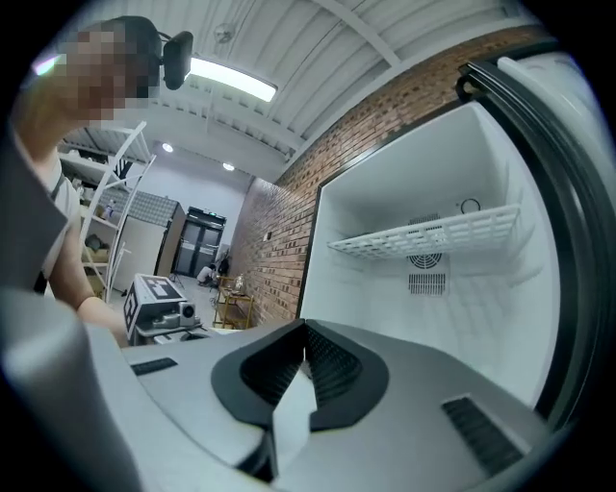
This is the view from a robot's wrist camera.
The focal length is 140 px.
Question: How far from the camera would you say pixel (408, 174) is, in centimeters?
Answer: Close to 25.1 cm.

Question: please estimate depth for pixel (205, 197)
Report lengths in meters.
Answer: It's about 4.020 m away.

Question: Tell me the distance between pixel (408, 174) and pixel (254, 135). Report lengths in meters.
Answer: Roughly 2.364 m.

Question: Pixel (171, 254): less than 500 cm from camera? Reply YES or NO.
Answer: YES

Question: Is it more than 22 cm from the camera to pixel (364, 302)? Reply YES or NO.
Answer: YES

